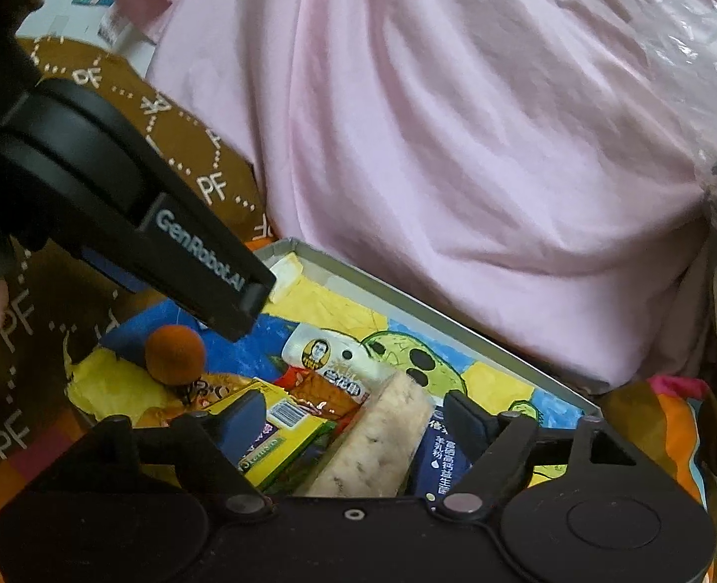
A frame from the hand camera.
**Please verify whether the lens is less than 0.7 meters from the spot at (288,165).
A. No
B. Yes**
B

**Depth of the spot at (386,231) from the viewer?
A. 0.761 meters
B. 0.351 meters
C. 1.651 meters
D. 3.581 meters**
B

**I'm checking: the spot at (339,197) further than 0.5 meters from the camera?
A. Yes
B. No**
B

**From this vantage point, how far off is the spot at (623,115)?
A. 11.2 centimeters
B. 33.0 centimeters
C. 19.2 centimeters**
B

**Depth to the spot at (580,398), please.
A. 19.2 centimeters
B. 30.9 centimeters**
B

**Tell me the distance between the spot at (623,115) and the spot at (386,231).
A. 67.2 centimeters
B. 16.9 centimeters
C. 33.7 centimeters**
C

